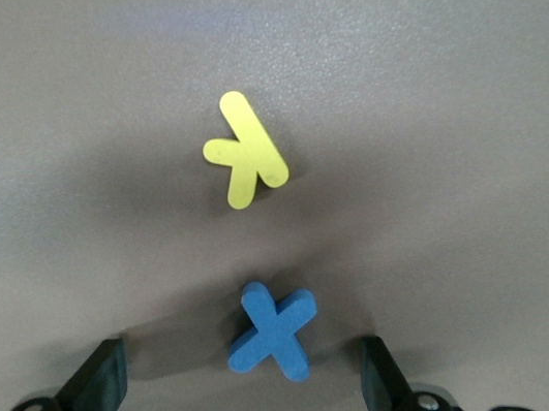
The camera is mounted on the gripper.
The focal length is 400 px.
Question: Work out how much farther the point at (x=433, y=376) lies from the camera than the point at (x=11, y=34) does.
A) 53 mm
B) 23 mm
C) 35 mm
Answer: B

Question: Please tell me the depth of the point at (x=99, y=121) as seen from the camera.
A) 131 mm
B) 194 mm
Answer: A

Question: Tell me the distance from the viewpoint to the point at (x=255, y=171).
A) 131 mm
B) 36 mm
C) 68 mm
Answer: A

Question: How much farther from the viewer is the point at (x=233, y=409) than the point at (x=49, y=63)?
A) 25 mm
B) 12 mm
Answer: A

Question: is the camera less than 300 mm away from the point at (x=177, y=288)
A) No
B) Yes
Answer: B

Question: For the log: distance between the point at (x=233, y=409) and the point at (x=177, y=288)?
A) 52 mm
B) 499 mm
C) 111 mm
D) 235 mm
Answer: A

